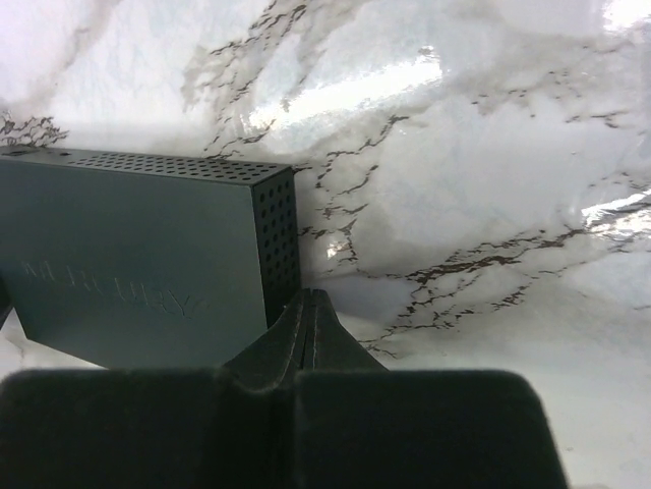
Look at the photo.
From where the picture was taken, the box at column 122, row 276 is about fifteen centimetres away.
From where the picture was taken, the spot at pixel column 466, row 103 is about eleven centimetres away.
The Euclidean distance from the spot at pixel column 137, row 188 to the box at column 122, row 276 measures four centimetres.
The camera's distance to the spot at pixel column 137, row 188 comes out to thirteen centimetres.
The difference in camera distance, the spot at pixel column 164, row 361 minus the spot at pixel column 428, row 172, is five centimetres.
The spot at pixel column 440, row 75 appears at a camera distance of eleven centimetres.
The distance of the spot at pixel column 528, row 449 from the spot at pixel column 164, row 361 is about sixteen centimetres.
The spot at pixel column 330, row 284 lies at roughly fifteen centimetres from the camera.
